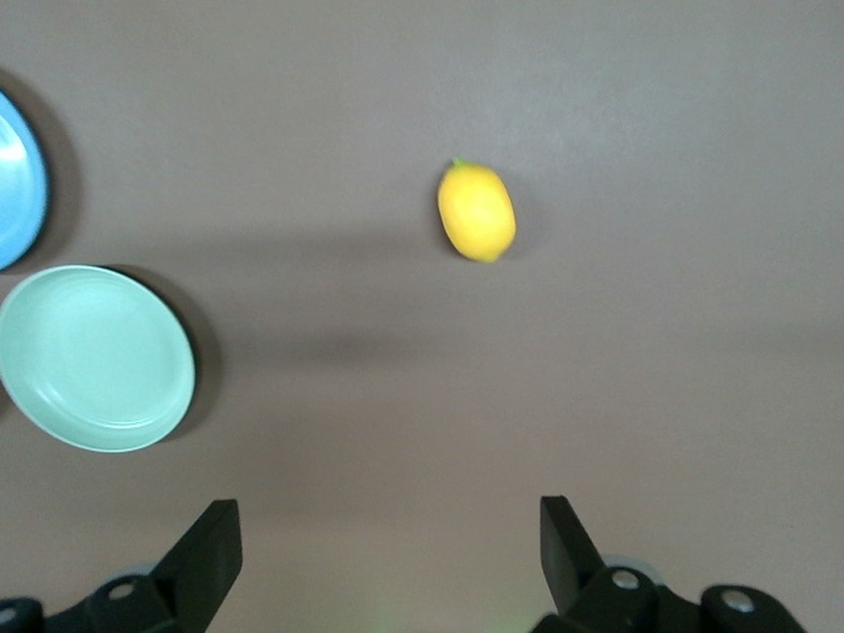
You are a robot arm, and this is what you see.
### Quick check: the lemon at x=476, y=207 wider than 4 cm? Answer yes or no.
yes

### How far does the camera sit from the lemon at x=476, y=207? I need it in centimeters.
Close to 41.4 cm.

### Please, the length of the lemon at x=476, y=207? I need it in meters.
About 0.091 m.

